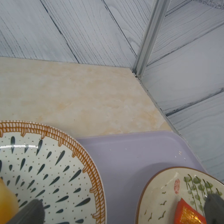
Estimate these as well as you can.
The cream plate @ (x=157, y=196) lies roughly 12.1 centimetres from the fingertips.
